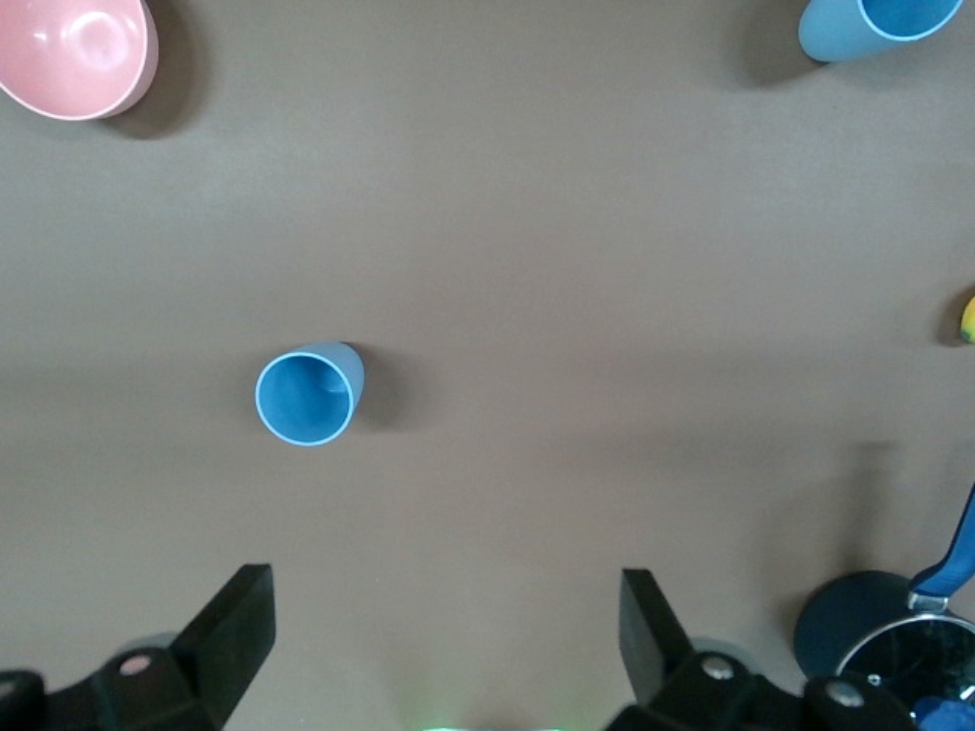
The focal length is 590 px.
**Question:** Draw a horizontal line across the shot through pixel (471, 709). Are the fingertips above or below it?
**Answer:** above

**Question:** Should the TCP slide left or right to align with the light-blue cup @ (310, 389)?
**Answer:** left

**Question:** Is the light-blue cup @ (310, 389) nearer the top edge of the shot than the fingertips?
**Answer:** yes

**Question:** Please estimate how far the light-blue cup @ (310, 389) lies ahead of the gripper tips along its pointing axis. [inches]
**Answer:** 15.5 in

